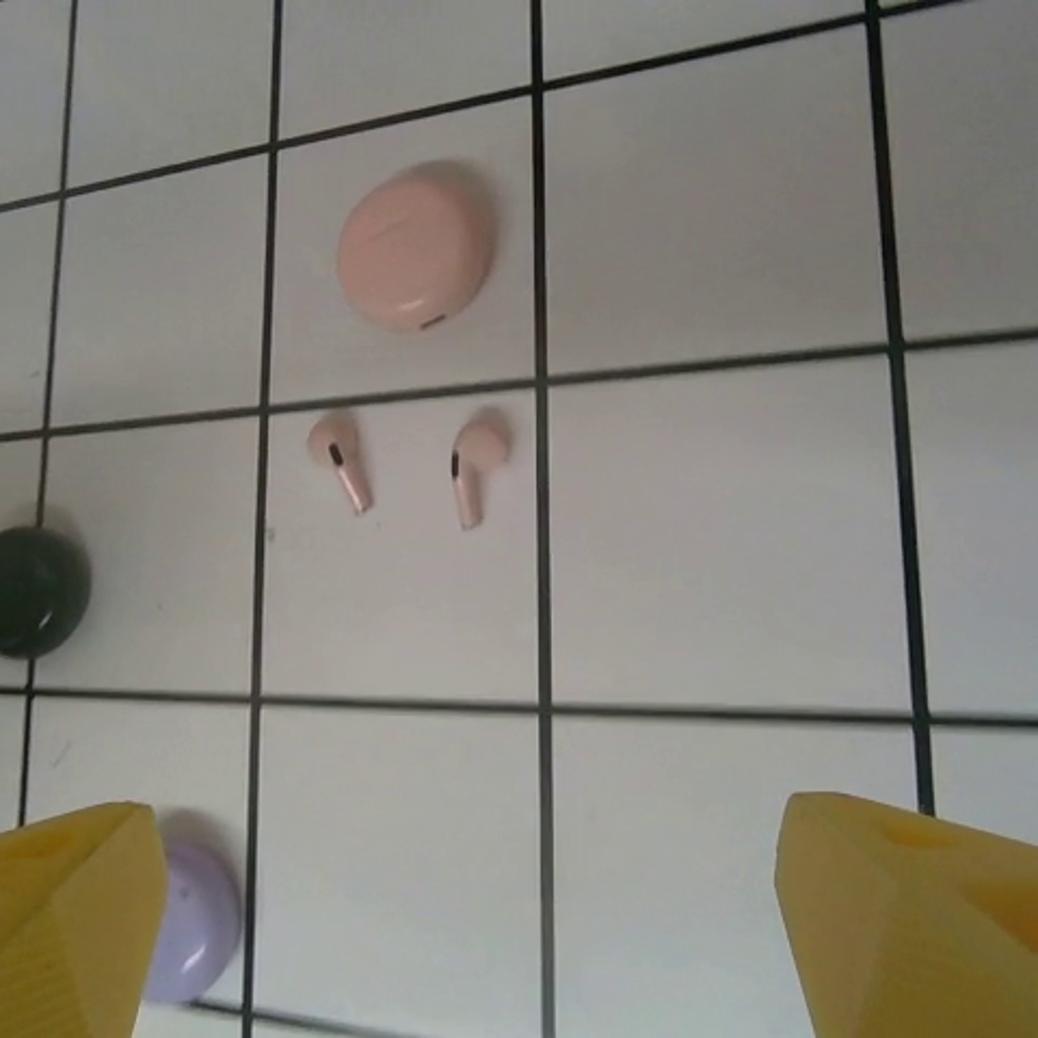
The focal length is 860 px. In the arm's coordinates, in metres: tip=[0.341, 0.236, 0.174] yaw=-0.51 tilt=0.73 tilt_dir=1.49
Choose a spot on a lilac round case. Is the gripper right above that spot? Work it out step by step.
Lilac round case: pixel (191, 920)
Spot straight below the gripper: (665, 745)
Gap right in the image ≈ -0.149 m
Gap up in the image ≈ -0.055 m
Image right, in the arm's axes = (cos(yaw), sin(yaw)) = (cos(-0.51), sin(-0.51)) = (0.873, -0.488)
Image up, in the arm's axes = (-sin(yaw), cos(yaw)) = (0.488, 0.873)
Move = gap right × image right + gap up × image up = -0.149 × (0.873, -0.488) + (-0.055) × (0.488, 0.873) = (-0.157, 0.025) m
Goal = tip + move = (0.341, 0.236) + (-0.157, 0.025) = (0.184, 0.261) m
Length of the move = √((-0.157)² + 0.025²) = 0.159 m
Lined up (within 0.02 m)? 0.159 ≥ 0.02, so no
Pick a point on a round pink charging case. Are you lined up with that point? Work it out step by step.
Round pink charging case: pixel (414, 245)
Spot straight below the gripper: (665, 745)
Gap right in the image ≈ -0.064 m
Gap up in the image ≈ 0.154 m
Image right, in the arm's axes = (cos(yaw), sin(yaw)) = (cos(-0.51), sin(-0.51)) = (0.873, -0.488)
Image up, in the arm's axes = (-sin(yaw), cos(yaw)) = (0.488, 0.873)
Move = gap right × image right + gap up × image up = -0.064 × (0.873, -0.488) + 0.154 × (0.488, 0.873) = (0.019, 0.166) m
Goal = tip + move = (0.341, 0.236) + (0.019, 0.166) = (0.360, 0.402) m
Length of the move = √(0.019² + 0.166²) = 0.167 m
Lined up (within 0.02 m)? 0.167 ≥ 0.02, so no
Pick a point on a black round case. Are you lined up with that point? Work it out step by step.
Black round case: pixel (27, 589)
Spot straight below the gripper: (665, 745)
Gap right in the image ≈ -0.218 m
Gap up in the image ≈ 0.054 m
Image right, in the arm's axes = (cos(yaw), sin(yaw)) = (cos(-0.51), sin(-0.51)) = (0.873, -0.488)
Image up, in the arm's axes = (-sin(yaw), cos(yaw)) = (0.488, 0.873)
Move = gap right × image right + gap up × image up = -0.218 × (0.873, -0.488) + 0.054 × (0.488, 0.873) = (-0.164, 0.154) m
Goal = tip + move = (0.341, 0.236) + (-0.164, 0.154) = (0.177, 0.390) m
Length of the move = √((-0.164)² + 0.154²) = 0.225 m
Lined up (within 0.02 m)? 0.225 ≥ 0.02, so no
